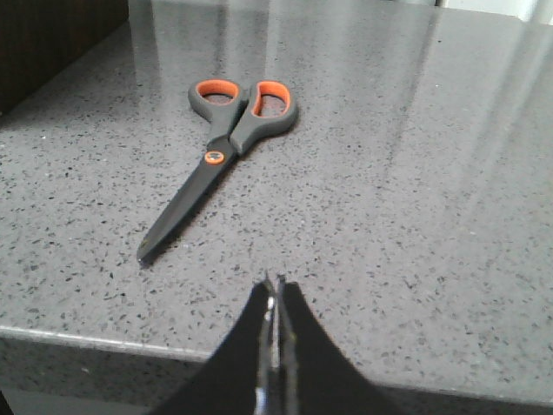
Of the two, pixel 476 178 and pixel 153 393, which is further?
pixel 476 178

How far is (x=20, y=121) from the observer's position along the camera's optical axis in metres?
0.259

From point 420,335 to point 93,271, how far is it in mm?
133

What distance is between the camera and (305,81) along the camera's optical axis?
0.363 meters

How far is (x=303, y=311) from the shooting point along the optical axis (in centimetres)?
9.6

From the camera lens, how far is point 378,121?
317 mm

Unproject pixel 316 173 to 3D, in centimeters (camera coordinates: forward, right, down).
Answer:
(25.2, 2.3, -2.0)

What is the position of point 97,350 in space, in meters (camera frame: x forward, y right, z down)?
(0.150, -0.062, 0.049)

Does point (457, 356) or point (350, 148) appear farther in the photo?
point (350, 148)

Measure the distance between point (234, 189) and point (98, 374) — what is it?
0.366 feet

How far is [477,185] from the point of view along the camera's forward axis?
0.861ft

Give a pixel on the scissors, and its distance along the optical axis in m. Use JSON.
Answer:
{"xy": [219, 156], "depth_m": 0.239}

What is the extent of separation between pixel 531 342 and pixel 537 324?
0.45 inches

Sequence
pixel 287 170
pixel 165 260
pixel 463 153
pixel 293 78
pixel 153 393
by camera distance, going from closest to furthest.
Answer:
1. pixel 153 393
2. pixel 165 260
3. pixel 287 170
4. pixel 463 153
5. pixel 293 78

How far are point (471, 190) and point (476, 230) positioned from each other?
0.038 meters

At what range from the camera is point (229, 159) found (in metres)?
0.243

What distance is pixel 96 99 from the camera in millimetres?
292

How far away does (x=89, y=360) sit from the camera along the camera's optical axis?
15.0 cm
